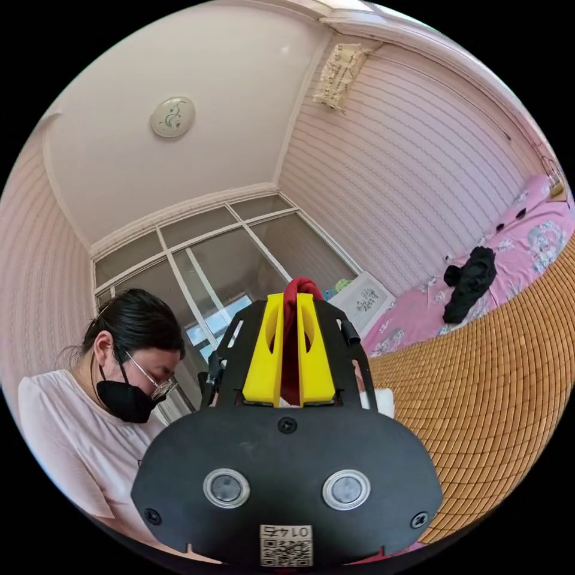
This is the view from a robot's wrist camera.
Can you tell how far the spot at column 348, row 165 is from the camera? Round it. About 1.6 m.
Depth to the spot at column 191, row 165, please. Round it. About 1.5 m.
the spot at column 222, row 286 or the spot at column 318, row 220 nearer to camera The spot at column 222, row 286.
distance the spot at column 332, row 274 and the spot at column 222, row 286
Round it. About 1.4 m.
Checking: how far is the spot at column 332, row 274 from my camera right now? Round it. About 2.2 m.
